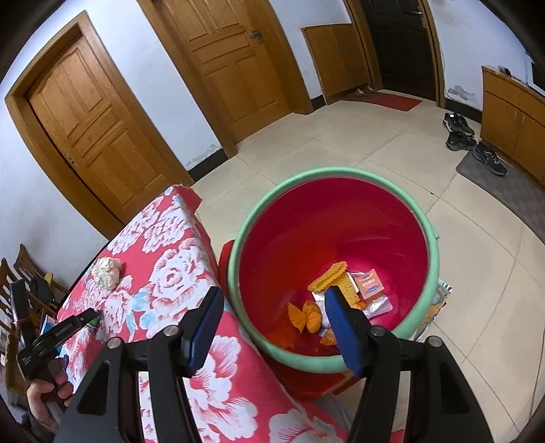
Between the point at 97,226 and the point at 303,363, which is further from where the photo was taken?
the point at 97,226

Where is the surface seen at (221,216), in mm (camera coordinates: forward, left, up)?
(1233, 313, 123)

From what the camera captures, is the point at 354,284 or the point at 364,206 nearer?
the point at 364,206

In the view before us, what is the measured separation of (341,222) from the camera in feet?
1.07

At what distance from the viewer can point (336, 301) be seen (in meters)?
0.10

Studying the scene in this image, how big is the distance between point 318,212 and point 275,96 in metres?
1.98

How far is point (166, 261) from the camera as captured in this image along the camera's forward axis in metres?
0.25

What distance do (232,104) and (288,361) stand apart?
6.553ft

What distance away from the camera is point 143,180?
1601mm

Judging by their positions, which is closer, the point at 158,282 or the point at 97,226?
the point at 158,282

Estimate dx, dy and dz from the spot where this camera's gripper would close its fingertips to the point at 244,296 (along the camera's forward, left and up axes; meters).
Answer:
(0.117, 0.037, -0.037)

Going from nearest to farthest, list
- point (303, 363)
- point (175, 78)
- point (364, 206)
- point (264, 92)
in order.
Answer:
point (303, 363) → point (364, 206) → point (175, 78) → point (264, 92)

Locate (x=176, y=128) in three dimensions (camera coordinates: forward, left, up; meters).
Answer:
(1.328, 0.739, 0.834)

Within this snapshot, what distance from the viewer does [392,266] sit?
32.3 centimetres

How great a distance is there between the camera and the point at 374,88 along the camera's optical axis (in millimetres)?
1738

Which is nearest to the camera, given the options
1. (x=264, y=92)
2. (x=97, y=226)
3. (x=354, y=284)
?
(x=354, y=284)

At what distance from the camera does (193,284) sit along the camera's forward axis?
20.7cm

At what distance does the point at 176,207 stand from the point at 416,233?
0.36 metres

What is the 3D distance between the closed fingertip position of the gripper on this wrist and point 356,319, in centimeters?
5.9

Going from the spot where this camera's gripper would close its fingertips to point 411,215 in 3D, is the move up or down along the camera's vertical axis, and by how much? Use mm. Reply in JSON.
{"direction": "up", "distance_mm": 61}

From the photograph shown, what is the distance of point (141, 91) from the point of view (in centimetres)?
100.6

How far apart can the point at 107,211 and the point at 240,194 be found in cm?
141.8

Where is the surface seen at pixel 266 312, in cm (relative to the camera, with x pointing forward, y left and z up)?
(30.1, 1.0, -11.4)

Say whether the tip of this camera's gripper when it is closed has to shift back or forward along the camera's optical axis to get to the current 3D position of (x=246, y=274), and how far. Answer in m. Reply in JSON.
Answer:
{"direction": "forward", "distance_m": 0.143}

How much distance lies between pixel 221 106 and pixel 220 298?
1932 millimetres

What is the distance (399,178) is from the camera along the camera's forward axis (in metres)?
0.90

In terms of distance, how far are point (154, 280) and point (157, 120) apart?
4.971 ft
